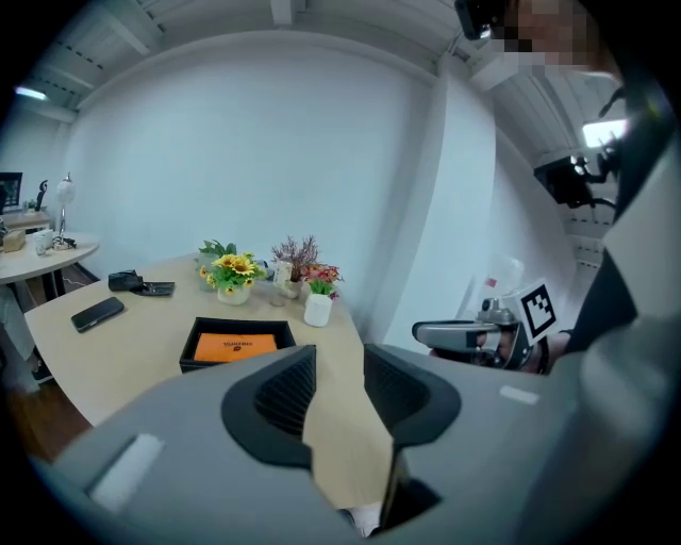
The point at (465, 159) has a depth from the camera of 75.5 centimetres.
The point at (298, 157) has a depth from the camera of 87.3 centimetres.
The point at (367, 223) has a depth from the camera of 102.3 centimetres.
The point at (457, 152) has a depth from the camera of 74.4 centimetres.
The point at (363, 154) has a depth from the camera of 92.2 centimetres.
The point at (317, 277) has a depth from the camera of 59.9 centimetres.
